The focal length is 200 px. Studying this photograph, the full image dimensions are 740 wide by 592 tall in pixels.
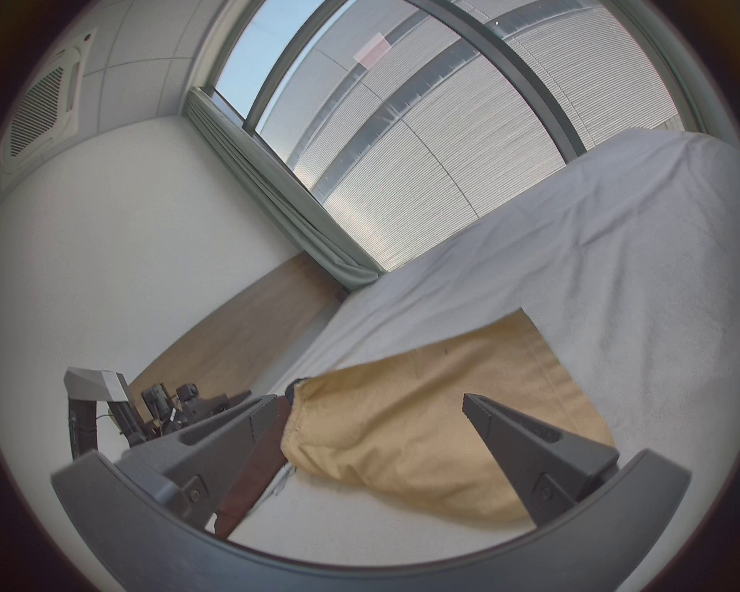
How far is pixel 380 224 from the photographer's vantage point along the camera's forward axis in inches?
47.05

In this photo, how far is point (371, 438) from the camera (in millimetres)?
236

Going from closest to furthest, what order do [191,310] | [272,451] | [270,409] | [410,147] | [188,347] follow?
[270,409]
[272,451]
[188,347]
[191,310]
[410,147]

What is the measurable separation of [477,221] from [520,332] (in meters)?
0.78

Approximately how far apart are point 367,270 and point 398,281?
1.345ft

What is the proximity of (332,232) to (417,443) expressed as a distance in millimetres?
1207

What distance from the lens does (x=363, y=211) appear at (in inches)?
46.88

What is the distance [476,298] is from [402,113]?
107.6 cm

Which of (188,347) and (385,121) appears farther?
(385,121)

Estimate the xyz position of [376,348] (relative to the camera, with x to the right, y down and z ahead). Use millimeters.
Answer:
(21, 137, 521)

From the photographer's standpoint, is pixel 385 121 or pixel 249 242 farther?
pixel 249 242

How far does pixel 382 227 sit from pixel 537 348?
3.703 ft

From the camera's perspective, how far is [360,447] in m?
0.23

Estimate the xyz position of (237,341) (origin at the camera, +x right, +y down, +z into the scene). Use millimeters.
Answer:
(-644, 222, 860)

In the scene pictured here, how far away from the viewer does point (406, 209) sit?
1091 mm

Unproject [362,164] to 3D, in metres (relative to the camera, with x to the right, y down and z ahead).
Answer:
(-0.034, -0.772, 1.040)

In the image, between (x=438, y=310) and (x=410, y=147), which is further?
(x=410, y=147)

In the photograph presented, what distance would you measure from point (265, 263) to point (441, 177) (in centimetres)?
115.4

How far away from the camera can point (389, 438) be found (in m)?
0.22

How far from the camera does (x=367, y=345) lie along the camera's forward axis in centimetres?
57.0

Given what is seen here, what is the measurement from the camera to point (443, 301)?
1.566 feet

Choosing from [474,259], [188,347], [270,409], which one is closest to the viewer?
[270,409]

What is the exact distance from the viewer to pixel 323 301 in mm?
1309
